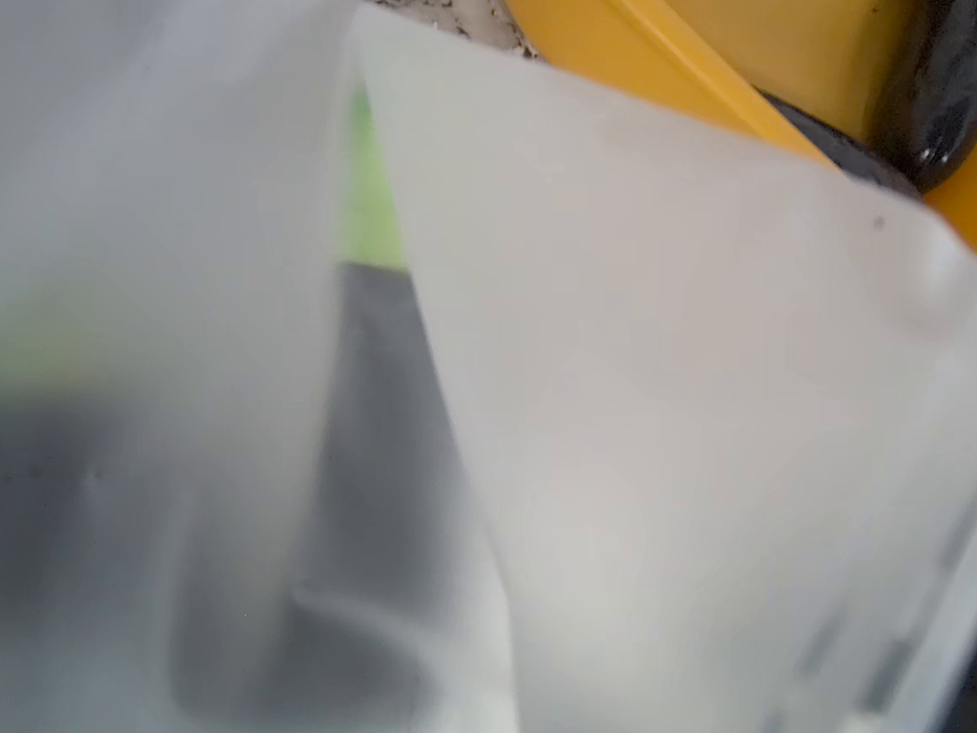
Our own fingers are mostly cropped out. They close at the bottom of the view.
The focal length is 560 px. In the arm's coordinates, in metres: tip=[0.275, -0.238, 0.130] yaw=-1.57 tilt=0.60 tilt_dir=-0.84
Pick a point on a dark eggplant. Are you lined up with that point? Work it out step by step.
Dark eggplant: pixel (934, 101)
Spot straight below the gripper: (406, 528)
Gap right in the picture ≈ 0.211 m
Gap up in the picture ≈ 0.157 m
Picture right, in the arm's axes = (cos(yaw), sin(yaw)) = (cos(-1.57), sin(-1.57)) = (0.001, -1.000)
Picture up, in the arm's axes = (-sin(yaw), cos(yaw)) = (1.000, 0.001)
Move = gap right * picture right + gap up * picture up = 0.211 * (0.001, -1.000) + 0.157 * (1.000, 0.001) = (0.157, -0.211) m
Target = tip + move = (0.275, -0.238) + (0.157, -0.211) = (0.432, -0.449) m
Length of the move = sqrt(0.157^2 + (-0.211)^2) = 0.263 m
Lined up (within 0.02 m)? 0.263 >= 0.02, so no
